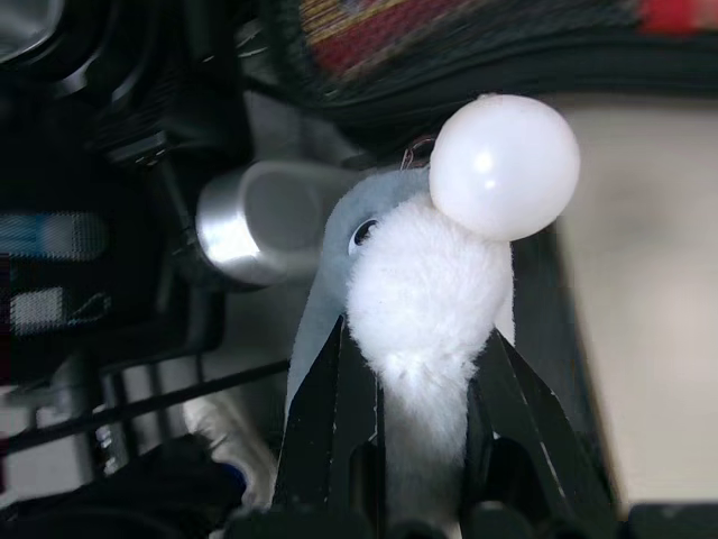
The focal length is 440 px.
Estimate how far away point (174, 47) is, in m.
0.263
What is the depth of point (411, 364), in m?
0.067
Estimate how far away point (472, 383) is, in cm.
6.7
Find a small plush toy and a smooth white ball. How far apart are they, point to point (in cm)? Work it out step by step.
Small plush toy: at (421, 303), depth ≈ 6.7 cm
Smooth white ball: at (505, 166), depth ≈ 6.2 cm
Offset across the image ≈ 2.3 cm
Depth offset = 6.7 - 6.2 = 0.5 cm
Distance = sqrt(offset across the image^2 + depth offset^2) = sqrt(2.3^2 + 0.5^2) = 2.4 cm
